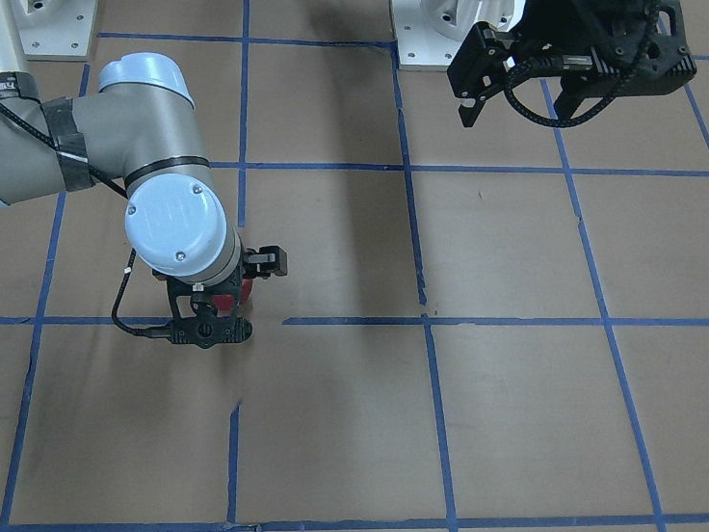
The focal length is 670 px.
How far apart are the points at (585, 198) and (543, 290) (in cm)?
17.2
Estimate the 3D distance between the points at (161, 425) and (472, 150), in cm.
58.5
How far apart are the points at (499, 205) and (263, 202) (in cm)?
33.7
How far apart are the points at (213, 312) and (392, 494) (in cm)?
30.5
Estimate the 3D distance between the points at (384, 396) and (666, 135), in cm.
62.0
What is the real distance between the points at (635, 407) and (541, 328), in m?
0.14
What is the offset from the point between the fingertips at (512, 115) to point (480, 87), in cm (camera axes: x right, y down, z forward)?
-4.5, -1.4, -5.6
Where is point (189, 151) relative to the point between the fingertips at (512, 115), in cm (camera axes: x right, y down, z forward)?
-28.5, 3.6, -3.5
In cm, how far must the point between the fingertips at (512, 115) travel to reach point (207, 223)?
29.2
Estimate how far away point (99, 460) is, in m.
0.76
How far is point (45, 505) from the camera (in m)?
0.74
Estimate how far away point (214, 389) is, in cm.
80.8
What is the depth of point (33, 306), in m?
0.85
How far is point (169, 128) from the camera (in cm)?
56.3
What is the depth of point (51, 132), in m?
0.55
